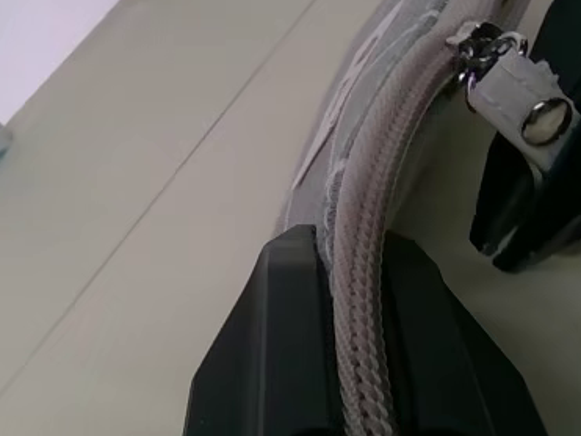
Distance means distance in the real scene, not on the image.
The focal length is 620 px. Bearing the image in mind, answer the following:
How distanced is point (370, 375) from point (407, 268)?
15 mm

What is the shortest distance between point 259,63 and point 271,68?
16mm

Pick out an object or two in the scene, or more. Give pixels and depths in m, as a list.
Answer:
- metal slider [483, 54]: 0.084 m

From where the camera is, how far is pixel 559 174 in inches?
3.56

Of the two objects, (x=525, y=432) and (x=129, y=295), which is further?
(x=129, y=295)

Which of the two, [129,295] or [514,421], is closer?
[514,421]

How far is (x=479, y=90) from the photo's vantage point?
8.3cm

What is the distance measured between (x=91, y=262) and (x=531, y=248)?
0.242 meters

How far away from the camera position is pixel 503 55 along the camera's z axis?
8.4cm

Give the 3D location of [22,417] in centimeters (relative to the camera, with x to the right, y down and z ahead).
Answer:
(-11.1, 8.3, 25.5)

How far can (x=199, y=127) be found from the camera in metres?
0.326

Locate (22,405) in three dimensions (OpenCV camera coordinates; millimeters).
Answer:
(-113, 79, 260)

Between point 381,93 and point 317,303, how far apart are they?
2.9 centimetres

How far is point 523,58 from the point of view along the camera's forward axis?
8.6 cm

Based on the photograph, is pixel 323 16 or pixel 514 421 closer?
pixel 514 421

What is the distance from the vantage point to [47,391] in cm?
25.6

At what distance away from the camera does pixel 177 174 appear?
0.307 metres

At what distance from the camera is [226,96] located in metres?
0.331
